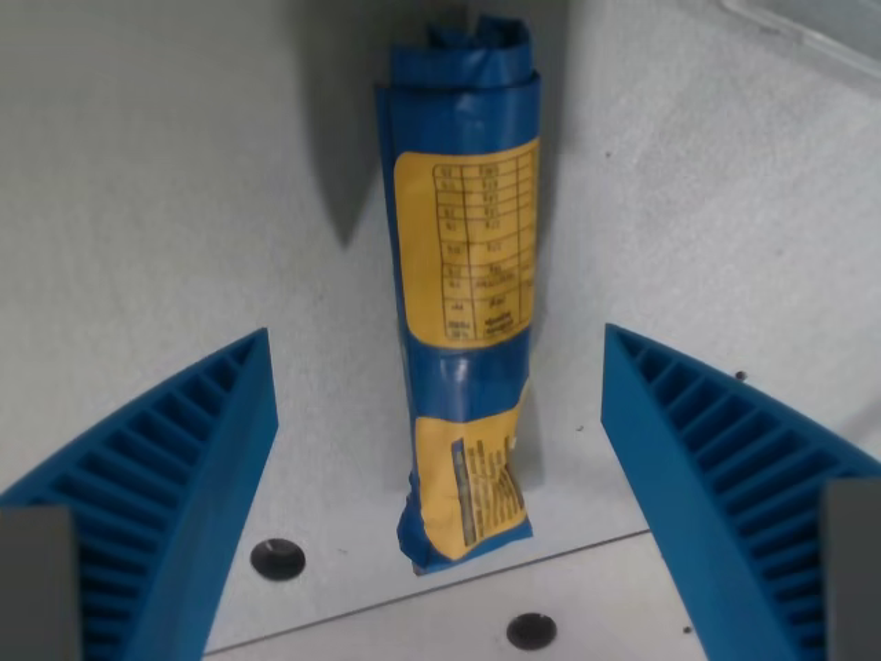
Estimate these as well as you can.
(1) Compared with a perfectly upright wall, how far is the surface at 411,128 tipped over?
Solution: ~54°
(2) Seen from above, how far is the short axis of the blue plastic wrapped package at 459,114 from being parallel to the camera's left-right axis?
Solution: ~1°
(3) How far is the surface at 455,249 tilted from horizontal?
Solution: ~11°
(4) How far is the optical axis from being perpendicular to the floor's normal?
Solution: ~62°
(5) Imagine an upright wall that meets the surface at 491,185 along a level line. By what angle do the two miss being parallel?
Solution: ~76°
